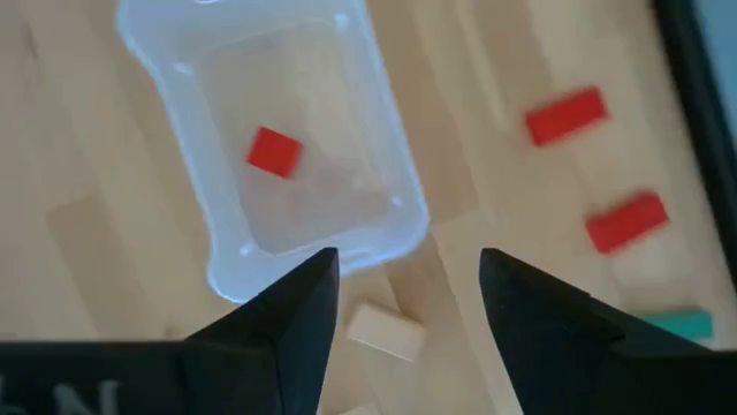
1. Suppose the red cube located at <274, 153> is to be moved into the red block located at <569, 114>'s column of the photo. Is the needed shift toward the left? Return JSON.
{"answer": "no"}
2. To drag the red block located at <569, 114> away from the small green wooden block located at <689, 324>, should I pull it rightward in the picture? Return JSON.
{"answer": "no"}
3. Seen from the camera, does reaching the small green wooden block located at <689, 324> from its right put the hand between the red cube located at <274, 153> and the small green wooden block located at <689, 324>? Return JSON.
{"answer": "no"}
